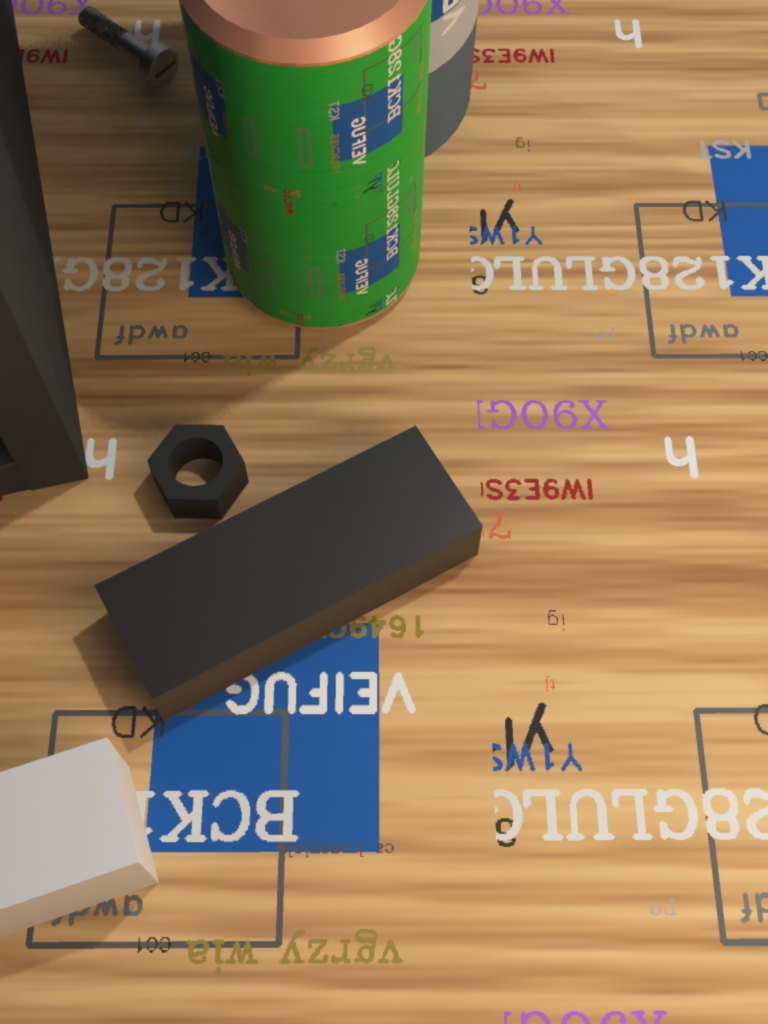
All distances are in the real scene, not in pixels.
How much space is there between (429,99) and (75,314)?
0.458 ft

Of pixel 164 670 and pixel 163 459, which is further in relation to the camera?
pixel 163 459

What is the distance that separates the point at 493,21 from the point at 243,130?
18.4cm

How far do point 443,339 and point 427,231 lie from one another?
45mm

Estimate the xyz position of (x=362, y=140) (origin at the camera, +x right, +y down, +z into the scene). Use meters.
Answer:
(-0.006, -0.100, 0.329)

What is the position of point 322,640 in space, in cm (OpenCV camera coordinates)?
(-1.8, 3.8, 36.0)

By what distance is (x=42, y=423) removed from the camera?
35.0 centimetres

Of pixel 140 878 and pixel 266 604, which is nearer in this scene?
pixel 140 878

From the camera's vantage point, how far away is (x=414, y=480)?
0.360 metres

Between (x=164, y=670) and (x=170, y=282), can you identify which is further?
(x=170, y=282)

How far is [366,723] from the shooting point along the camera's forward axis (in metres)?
0.349

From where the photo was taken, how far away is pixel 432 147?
0.438 meters

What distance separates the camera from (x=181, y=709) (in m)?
0.349

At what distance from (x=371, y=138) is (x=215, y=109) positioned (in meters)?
0.043

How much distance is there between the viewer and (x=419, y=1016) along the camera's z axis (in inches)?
12.42

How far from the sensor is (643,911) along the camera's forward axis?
0.327 meters

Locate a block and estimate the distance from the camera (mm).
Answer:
(289, 570), 347 mm

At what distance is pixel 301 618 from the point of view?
1.118 ft
